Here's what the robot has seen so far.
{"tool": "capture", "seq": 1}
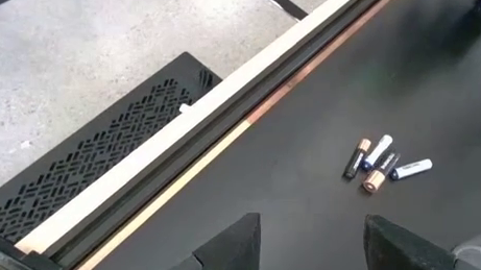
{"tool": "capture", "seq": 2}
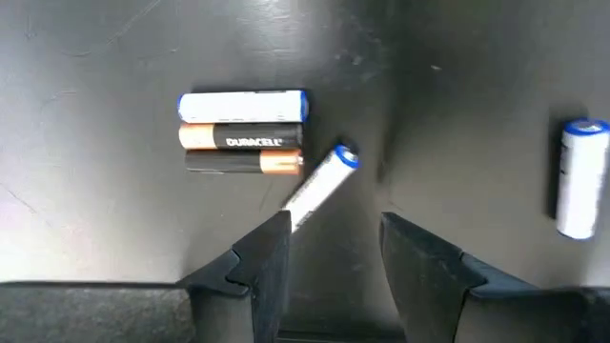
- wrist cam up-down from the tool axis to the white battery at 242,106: up by 42 millimeters
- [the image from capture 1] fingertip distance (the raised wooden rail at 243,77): 249 millimeters
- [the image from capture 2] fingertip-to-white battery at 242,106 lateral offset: left by 31 millimeters
